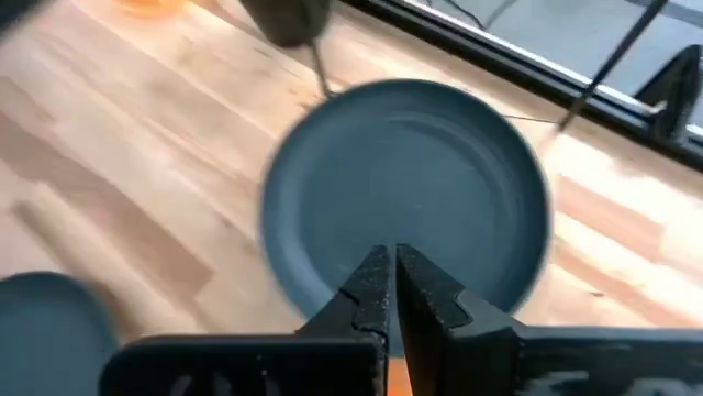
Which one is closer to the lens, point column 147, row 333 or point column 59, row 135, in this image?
point column 147, row 333
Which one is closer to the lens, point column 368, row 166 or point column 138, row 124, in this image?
point column 368, row 166
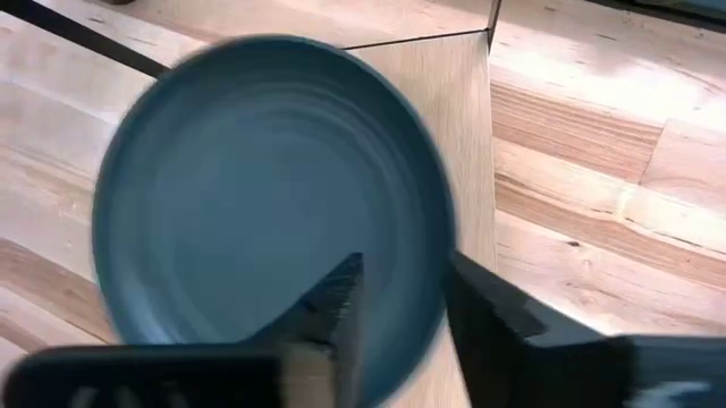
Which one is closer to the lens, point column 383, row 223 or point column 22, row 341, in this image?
point column 383, row 223
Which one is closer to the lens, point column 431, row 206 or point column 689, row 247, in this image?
point column 431, row 206
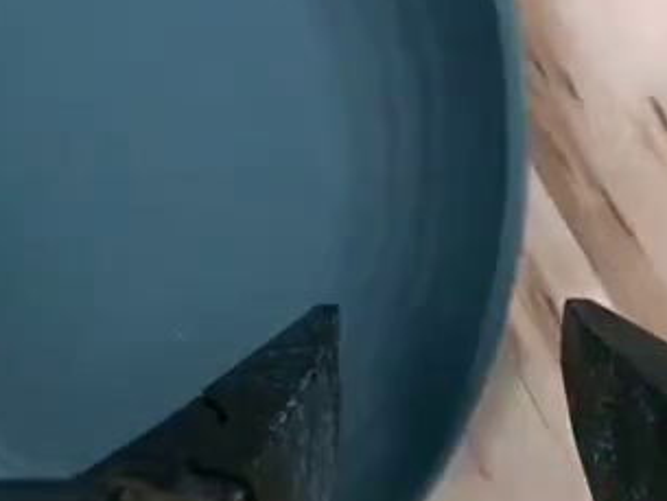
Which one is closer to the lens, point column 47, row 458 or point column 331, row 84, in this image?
point column 331, row 84
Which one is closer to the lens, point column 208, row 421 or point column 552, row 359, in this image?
point column 208, row 421
